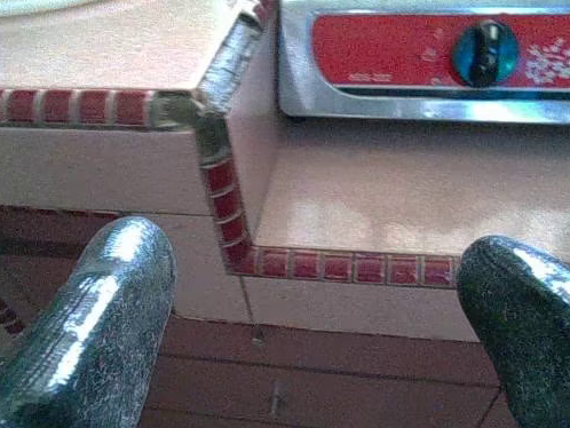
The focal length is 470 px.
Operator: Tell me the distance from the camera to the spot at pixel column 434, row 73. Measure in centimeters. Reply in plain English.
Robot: By my estimate, the spot at pixel column 434, row 73 is 31.4cm from the camera.
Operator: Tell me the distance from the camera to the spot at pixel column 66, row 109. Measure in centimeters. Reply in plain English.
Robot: By my estimate, the spot at pixel column 66, row 109 is 22.0cm from the camera.
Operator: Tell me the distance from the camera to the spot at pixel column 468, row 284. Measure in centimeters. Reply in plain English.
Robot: By my estimate, the spot at pixel column 468, row 284 is 9.6cm from the camera.
